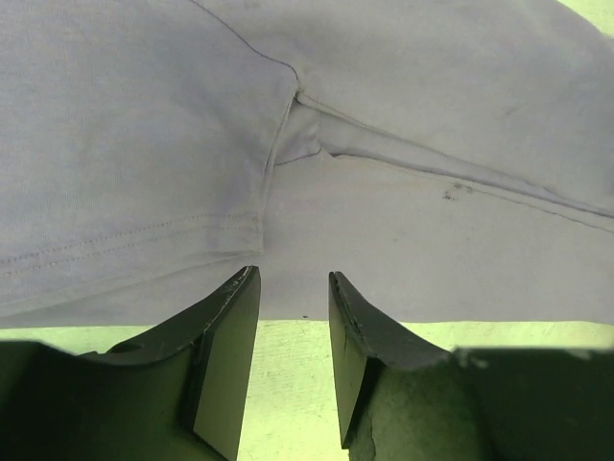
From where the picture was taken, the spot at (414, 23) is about 20 cm away.
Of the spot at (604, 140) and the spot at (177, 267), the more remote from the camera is the spot at (604, 140).
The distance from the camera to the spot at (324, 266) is 25 cm.
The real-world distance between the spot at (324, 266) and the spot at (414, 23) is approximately 15 cm.
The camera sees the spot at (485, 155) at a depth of 26 cm.
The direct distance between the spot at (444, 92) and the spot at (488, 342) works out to 24 cm.
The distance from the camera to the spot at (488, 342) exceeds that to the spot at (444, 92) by 12 cm.
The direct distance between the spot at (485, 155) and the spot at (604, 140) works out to 12 cm.
